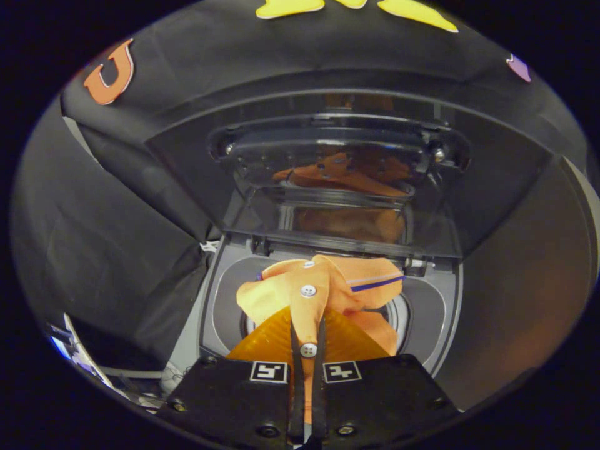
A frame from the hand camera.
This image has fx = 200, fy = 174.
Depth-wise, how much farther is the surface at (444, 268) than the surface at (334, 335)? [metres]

0.102 m

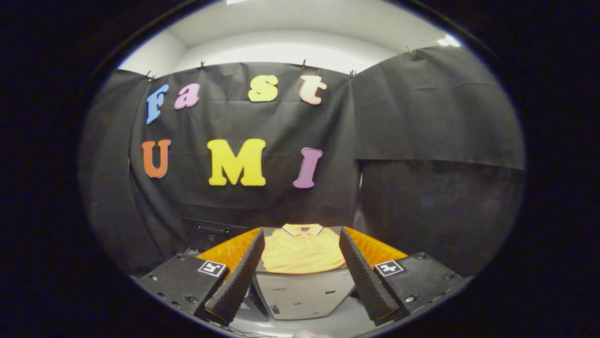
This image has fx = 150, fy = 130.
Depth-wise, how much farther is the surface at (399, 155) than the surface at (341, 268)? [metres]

0.344 m

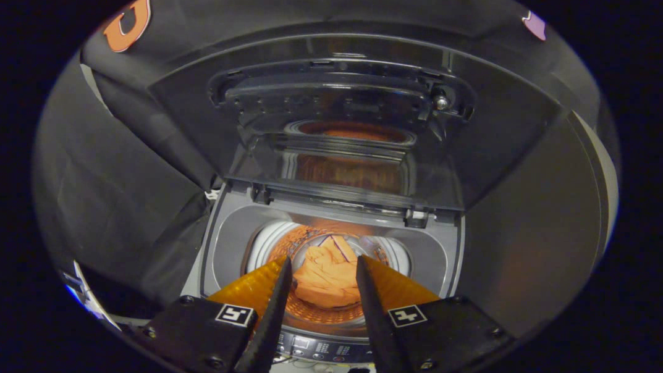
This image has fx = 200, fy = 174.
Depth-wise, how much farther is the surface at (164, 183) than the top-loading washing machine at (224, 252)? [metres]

0.467 m

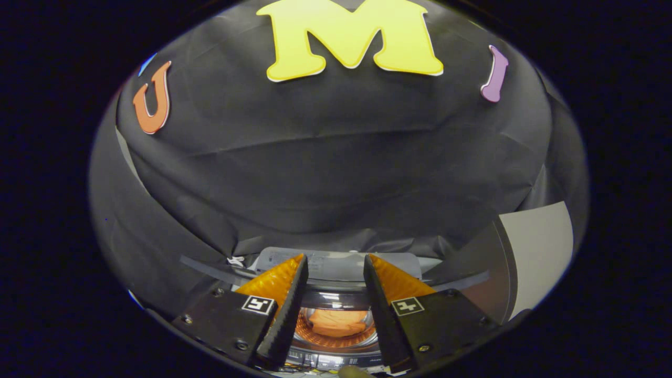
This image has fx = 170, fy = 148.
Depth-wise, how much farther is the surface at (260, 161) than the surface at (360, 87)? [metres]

0.100 m

